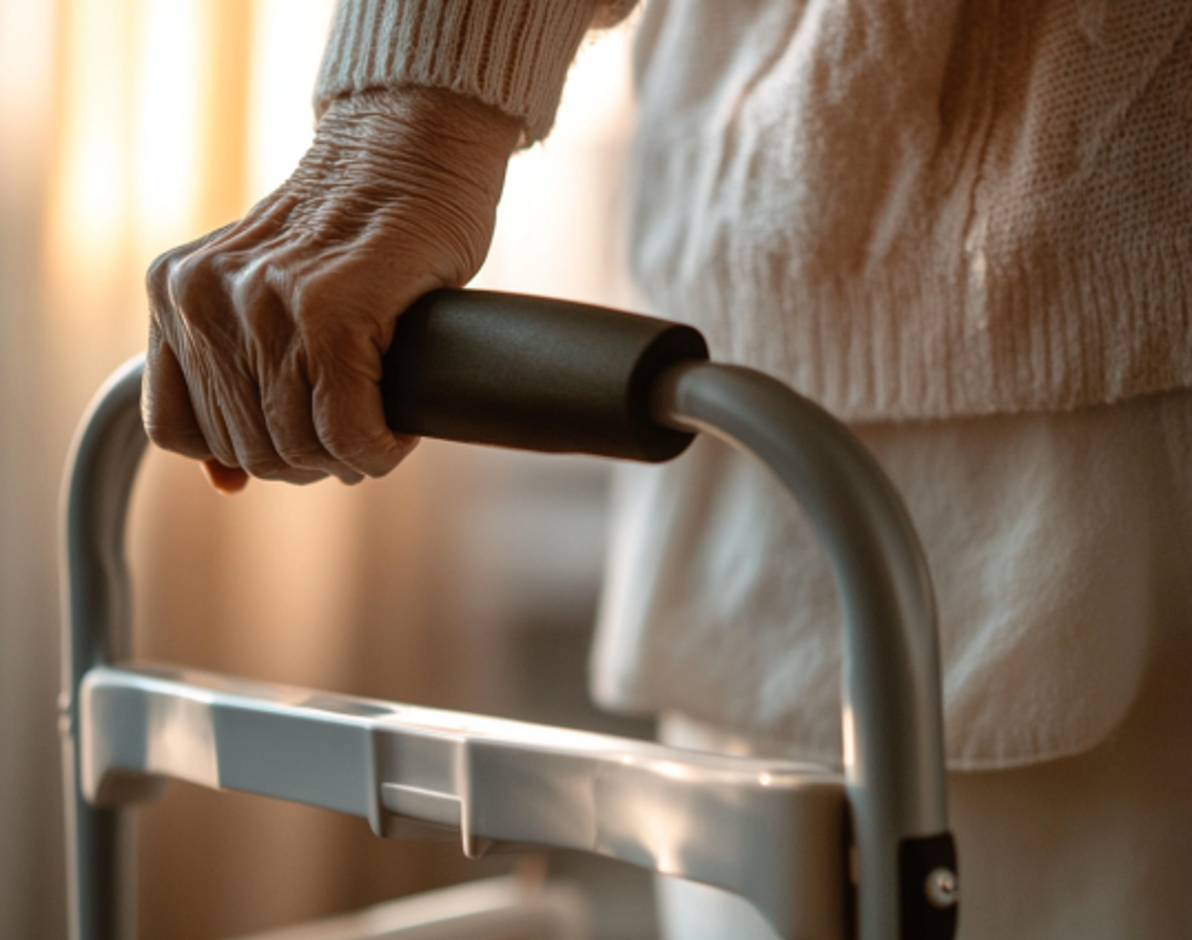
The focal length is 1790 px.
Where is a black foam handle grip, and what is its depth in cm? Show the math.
Location: (532, 373)
Edge pixels: (384, 362), (705, 358)
Apparent span = √((705 − 384)² + (362 − 358)²) = 321 px
Physical span ≈ 8.8 cm
Distance from the camera = focal length × physical span / apparent span = 1790 × 8.8 / 321 = 49.1 cm
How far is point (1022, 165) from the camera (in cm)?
59.2
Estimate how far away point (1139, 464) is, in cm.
60.5
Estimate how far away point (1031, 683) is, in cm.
61.5
